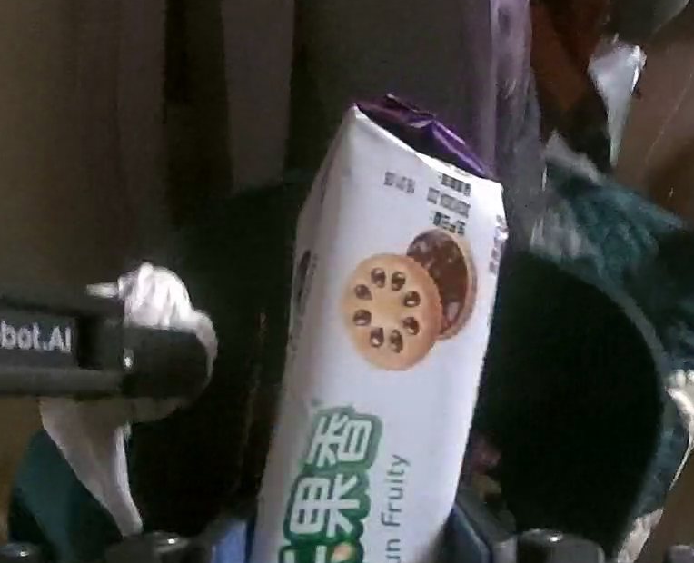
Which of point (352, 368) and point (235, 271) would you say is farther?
point (235, 271)

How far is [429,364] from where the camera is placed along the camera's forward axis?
4.67 inches

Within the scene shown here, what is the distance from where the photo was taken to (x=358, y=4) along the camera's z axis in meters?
0.34

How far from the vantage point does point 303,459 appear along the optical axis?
113mm

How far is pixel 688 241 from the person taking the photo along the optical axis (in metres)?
0.57

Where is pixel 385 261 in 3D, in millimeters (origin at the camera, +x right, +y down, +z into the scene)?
(7, -4, 119)

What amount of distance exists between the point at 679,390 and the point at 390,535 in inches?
18.63

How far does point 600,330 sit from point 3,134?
1.476 ft

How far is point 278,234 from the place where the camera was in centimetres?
32.9

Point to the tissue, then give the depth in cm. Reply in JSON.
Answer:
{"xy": [154, 301], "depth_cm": 19.7}

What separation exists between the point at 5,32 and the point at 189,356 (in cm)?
37.9

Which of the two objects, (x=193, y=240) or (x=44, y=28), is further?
(x=44, y=28)

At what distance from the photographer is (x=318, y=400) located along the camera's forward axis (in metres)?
0.11

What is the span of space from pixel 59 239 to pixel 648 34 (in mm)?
858

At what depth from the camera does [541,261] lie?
26.3 cm

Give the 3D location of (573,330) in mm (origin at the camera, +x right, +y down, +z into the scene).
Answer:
(93, 19, 267)

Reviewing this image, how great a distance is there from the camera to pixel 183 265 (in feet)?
1.03

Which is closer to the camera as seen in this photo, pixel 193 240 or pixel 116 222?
pixel 193 240
